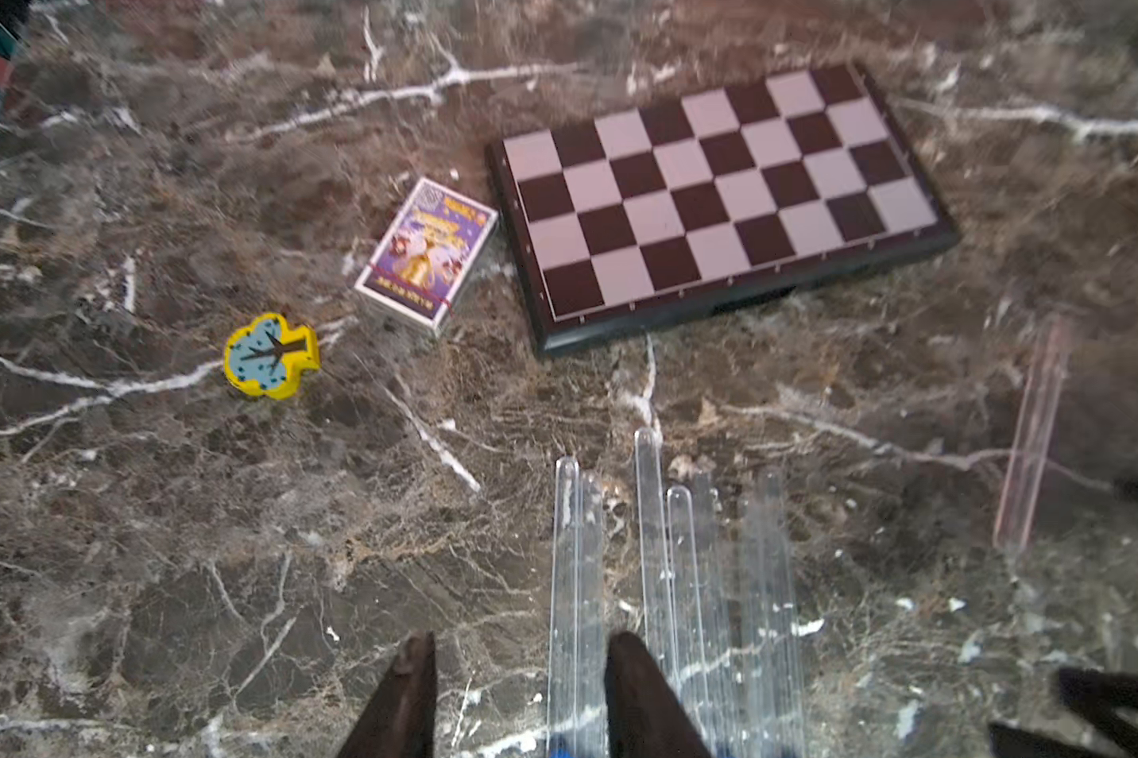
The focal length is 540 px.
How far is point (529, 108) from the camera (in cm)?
40.8
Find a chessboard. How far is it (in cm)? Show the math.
Pixel: (692, 205)
Edge pixels: (514, 249), (909, 150)
Span in pixels = sqrt((909 - 514)^2 + (249 - 150)^2) = 407 px
Actual span ≈ 27.6 cm
Distance from the camera = focal length * actual span / span in pixels = 540 * 27.6 / 407 = 36.6 cm
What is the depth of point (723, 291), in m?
0.328
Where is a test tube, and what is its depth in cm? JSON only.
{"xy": [591, 752], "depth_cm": 27.6}
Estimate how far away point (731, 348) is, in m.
0.348
